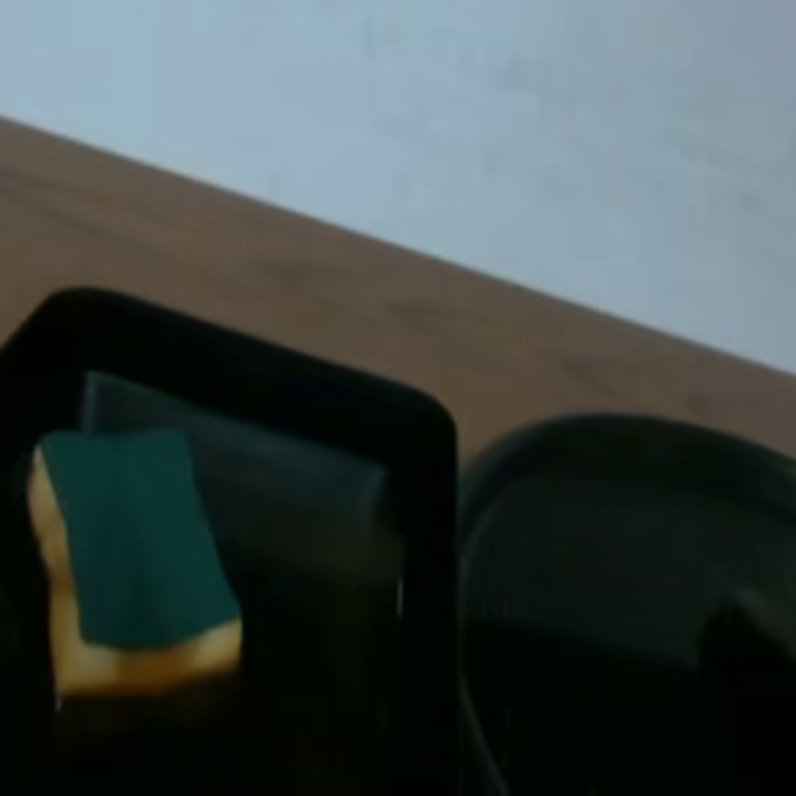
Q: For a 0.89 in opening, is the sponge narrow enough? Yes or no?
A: no
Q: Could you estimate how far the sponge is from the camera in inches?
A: 9.6
